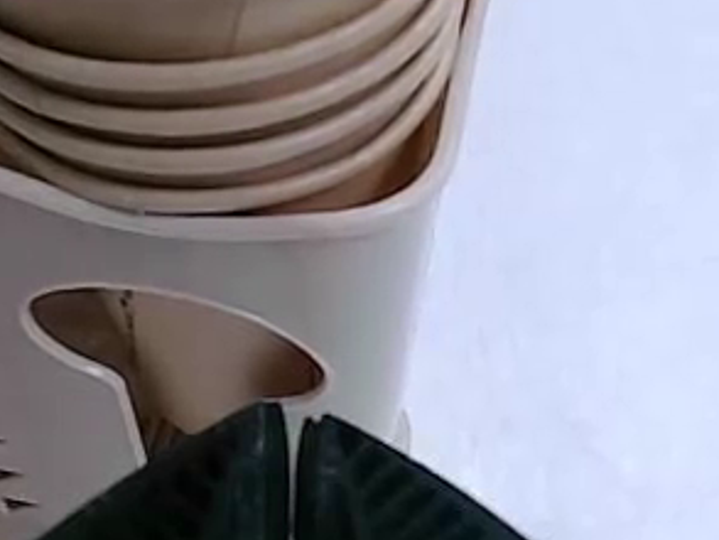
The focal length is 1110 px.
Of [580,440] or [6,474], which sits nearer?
[6,474]

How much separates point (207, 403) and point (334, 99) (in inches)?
3.47

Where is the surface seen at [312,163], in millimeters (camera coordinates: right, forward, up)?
(-6, 151, 14)

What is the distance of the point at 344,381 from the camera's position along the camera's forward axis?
0.183 metres

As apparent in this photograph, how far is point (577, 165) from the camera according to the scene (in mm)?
361

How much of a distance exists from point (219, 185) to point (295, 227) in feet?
0.039

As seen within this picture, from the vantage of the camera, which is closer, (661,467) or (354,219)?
(354,219)

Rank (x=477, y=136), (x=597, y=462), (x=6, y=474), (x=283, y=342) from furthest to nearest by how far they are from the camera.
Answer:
1. (x=477, y=136)
2. (x=597, y=462)
3. (x=6, y=474)
4. (x=283, y=342)

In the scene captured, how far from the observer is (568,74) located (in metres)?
0.386

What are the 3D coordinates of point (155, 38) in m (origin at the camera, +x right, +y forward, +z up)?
(-0.024, 0.130, 0.027)

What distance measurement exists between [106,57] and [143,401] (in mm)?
97

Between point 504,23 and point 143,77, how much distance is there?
0.286m

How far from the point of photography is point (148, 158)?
0.474 ft

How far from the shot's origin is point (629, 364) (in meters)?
0.318

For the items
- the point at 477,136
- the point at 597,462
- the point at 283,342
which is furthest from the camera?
the point at 477,136

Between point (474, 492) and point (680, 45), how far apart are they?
190 mm

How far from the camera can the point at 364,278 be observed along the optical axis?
0.527ft

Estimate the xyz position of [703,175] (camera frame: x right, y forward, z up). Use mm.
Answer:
(109, 360, 30)

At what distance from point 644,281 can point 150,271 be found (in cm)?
20.8

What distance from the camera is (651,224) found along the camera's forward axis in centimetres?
34.8

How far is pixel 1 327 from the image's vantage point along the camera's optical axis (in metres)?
0.184

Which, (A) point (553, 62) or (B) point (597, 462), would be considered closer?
(B) point (597, 462)

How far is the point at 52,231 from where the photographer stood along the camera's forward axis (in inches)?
6.21
